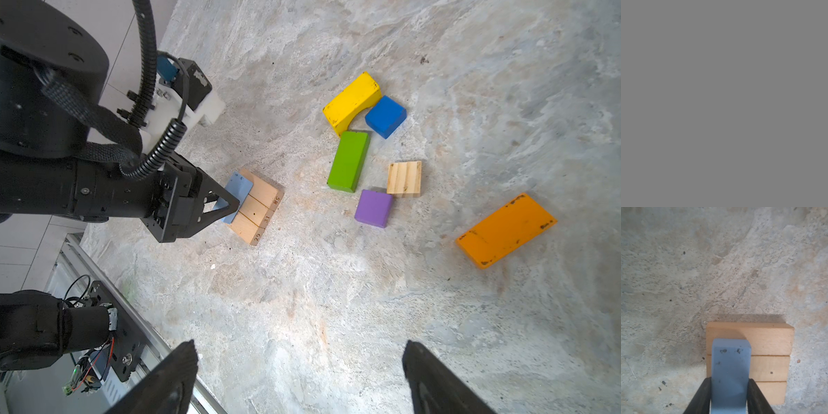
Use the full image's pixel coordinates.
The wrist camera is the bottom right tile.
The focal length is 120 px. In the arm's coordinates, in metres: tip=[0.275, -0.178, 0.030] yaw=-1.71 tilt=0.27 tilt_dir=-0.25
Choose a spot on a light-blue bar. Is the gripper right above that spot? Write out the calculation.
Light-blue bar: pixel (730, 368)
Going straight down, the gripper lands at: (726, 384)
Error right in the picture ≈ 0.003 m
Error up in the picture ≈ 0.017 m
Picture right, in the arm's axes = (cos(yaw), sin(yaw)) = (cos(-1.71), sin(-1.71)) = (-0.139, -0.990)
Picture up, in the arm's axes = (-sin(yaw), cos(yaw)) = (0.990, -0.139)
Move = error right × picture right + error up × picture up = 0.003 × (-0.139, -0.990) + 0.017 × (0.990, -0.139) = (0.016, -0.005) m
Target = tip + move = (0.275, -0.178) + (0.016, -0.005) = (0.291, -0.183) m
Distance to move = √(0.016² + (-0.005)²) = 0.017 m
Lined up (within 0.02 m)? 0.017 < 0.02, so yes
